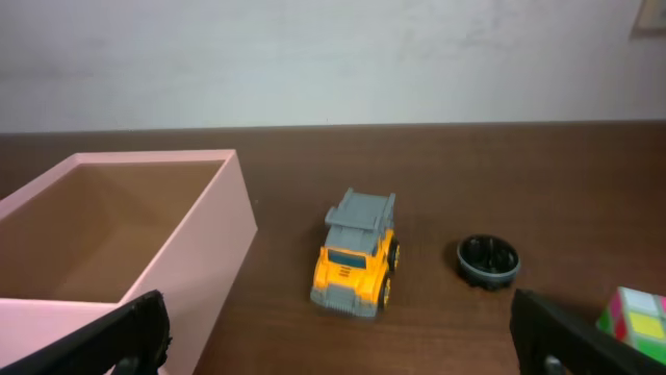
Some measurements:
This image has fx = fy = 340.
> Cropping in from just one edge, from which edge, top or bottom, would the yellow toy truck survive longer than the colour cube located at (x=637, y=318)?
Bottom.
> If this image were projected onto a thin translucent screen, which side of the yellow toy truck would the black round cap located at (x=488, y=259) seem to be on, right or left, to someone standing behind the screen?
Left.
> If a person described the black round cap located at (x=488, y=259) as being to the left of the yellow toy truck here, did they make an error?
Yes.
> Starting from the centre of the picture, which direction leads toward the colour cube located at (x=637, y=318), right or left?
Right.
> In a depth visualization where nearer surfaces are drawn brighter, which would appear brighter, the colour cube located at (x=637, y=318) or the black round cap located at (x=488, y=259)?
The colour cube.
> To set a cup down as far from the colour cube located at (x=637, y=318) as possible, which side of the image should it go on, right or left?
Left.
